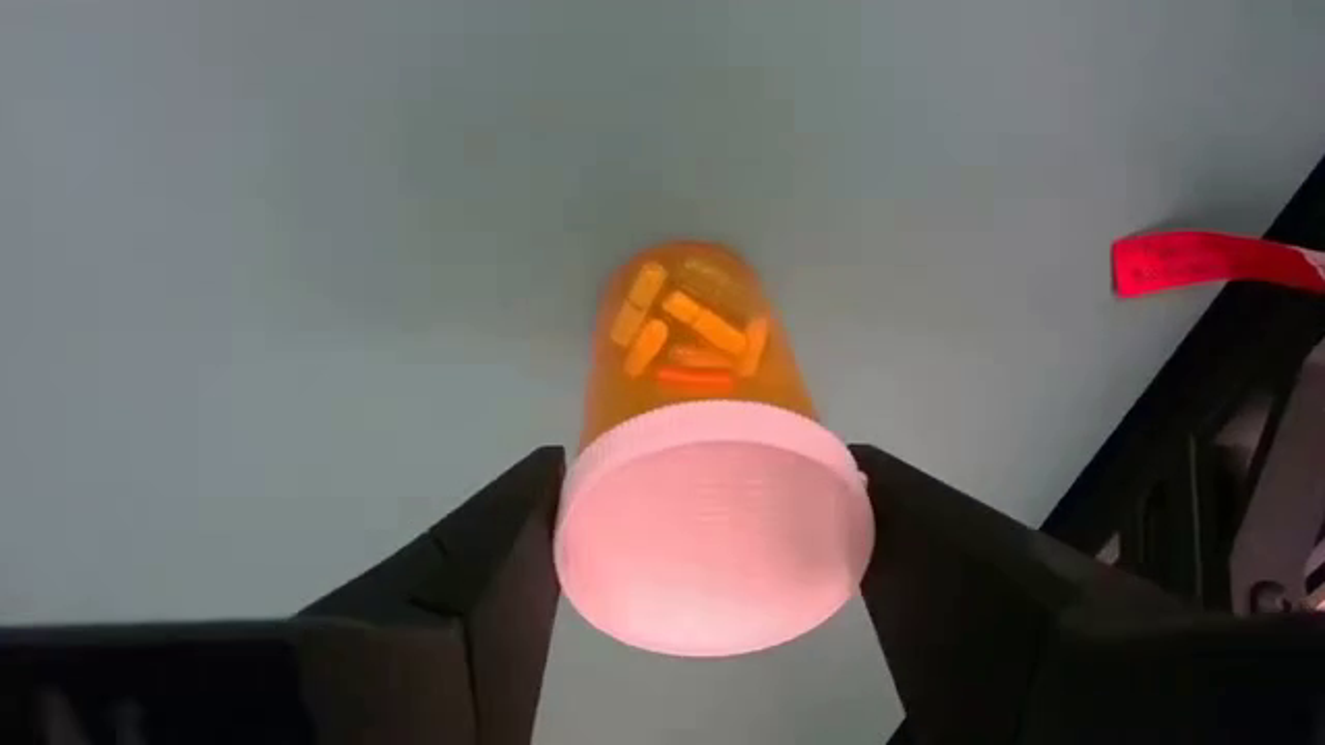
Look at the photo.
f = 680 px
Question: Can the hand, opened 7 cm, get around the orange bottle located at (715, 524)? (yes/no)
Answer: Yes

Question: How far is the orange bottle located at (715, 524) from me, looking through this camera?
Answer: Around 8.9 cm

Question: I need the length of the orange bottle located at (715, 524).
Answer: Around 6.6 cm

